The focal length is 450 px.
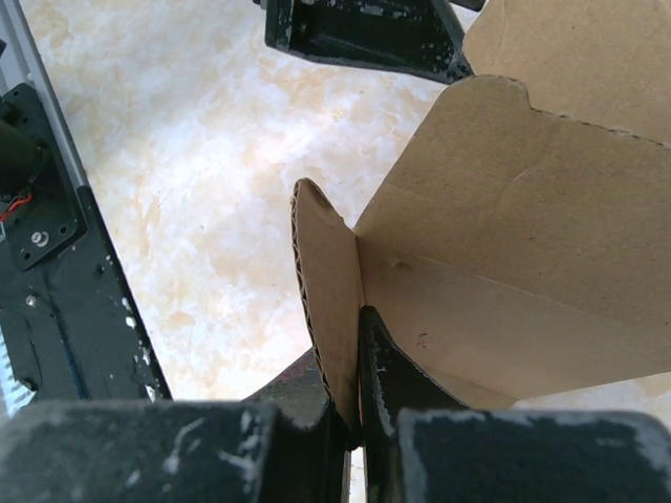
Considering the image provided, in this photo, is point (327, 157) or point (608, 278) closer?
point (608, 278)

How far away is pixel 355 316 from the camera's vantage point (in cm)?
12.2

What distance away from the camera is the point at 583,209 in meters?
0.10

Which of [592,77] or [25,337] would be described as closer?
[592,77]

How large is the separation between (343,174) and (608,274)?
9.77 inches

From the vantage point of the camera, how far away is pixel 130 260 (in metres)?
0.39

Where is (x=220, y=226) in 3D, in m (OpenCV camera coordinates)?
(-0.090, -0.019, 0.367)

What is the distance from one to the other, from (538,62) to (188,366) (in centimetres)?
31.1

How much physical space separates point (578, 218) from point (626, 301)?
30 millimetres

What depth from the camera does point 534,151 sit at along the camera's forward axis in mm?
102

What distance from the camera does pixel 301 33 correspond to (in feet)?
0.59

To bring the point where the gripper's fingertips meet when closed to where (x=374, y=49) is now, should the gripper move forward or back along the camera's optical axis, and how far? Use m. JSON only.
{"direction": "forward", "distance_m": 0.035}

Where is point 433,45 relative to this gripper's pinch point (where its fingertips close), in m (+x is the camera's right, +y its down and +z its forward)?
(0.031, -0.103, 0.029)

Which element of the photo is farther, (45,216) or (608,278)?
(45,216)

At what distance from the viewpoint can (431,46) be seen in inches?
6.99

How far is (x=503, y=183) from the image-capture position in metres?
0.11

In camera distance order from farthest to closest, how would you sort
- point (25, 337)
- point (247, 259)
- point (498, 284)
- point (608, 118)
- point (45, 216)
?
1. point (45, 216)
2. point (25, 337)
3. point (247, 259)
4. point (498, 284)
5. point (608, 118)

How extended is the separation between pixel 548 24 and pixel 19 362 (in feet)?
1.45

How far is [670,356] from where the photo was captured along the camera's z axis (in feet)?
0.40

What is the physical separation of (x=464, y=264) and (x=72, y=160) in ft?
1.41

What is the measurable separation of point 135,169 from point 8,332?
17.3 cm

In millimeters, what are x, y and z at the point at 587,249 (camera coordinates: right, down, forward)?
(64, 0, 110)

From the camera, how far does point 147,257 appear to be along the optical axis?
383 mm

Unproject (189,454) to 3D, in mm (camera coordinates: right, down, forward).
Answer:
(-10, 14, 32)

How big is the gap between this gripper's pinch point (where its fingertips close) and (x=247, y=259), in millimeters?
216

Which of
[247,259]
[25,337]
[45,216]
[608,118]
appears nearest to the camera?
[608,118]

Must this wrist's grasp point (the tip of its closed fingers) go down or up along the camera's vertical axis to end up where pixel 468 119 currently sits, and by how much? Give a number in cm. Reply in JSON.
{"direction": "up", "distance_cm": 5.3}
